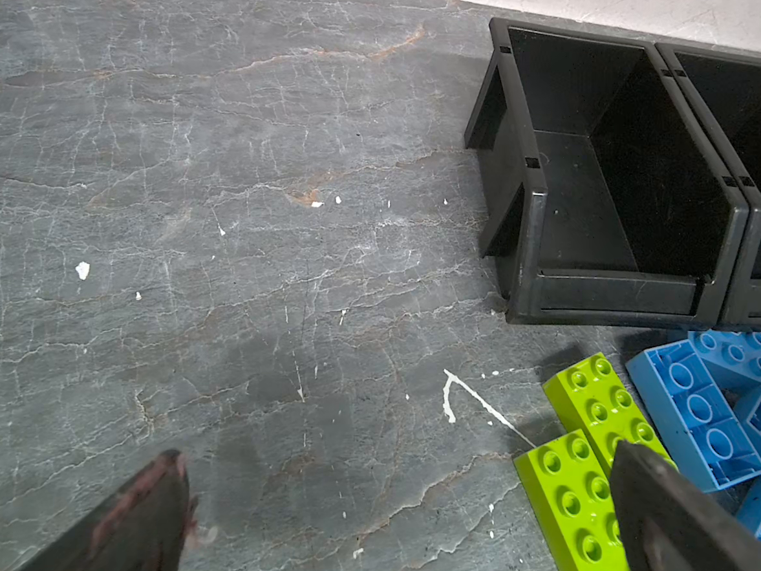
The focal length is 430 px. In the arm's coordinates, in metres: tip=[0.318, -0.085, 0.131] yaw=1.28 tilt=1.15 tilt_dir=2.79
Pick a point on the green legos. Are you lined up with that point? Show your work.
Green legos: at (571, 511)
Where the gripper would land if lowered straight down: (361, 549)
Gap right in the image ~ 0.090 m
Gap up in the image ~ 0.012 m
Image right, in the arm's axes = (cos(yaw), sin(yaw)) = (cos(1.28), sin(1.28)) = (0.287, 0.958)
Image up, in the arm's axes = (-sin(yaw), cos(yaw)) = (-0.958, 0.287)
Move = gap right * image right + gap up * image up = 0.090 * (0.287, 0.958) + 0.012 * (-0.958, 0.287) = (0.014, 0.090) m
Target = tip + move = (0.318, -0.085) + (0.014, 0.090) = (0.332, 0.005) m
Length of the move = sqrt(0.014**2 + 0.090**2) = 0.091 m
Lined up (within 0.02 m)? 0.091 >= 0.02, so no
